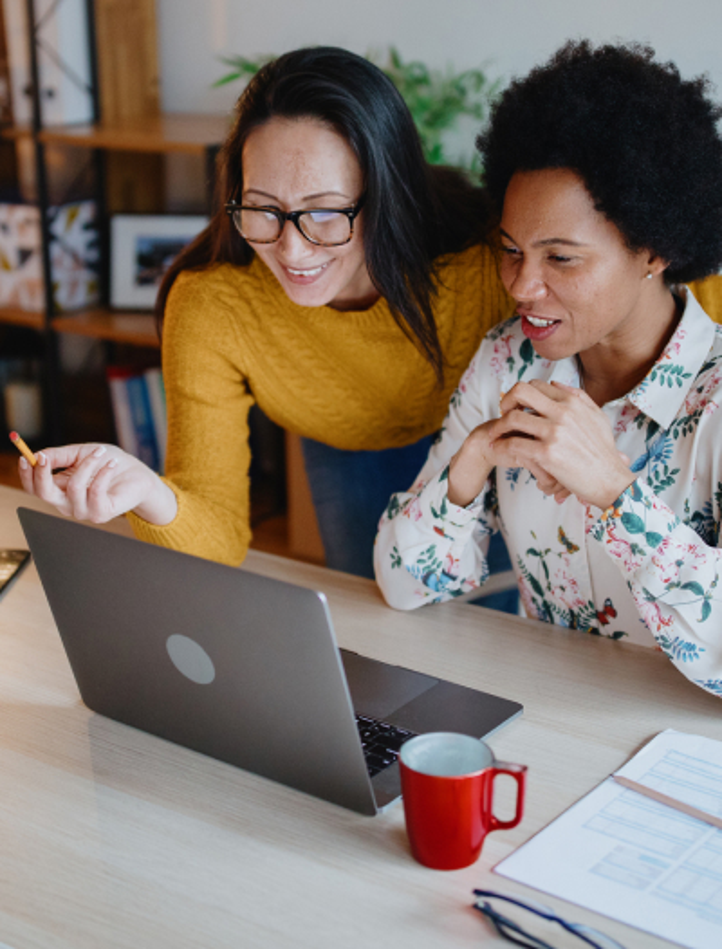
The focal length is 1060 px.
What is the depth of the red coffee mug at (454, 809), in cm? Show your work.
Endpoints: (455, 733), (455, 869)
Actual size: about 10.2 cm
Apparent size = 869 - 733 = 136 px
Distance = focal length * actual size / apparent size = 1060 * 10.2 / 136 = 79.5 cm
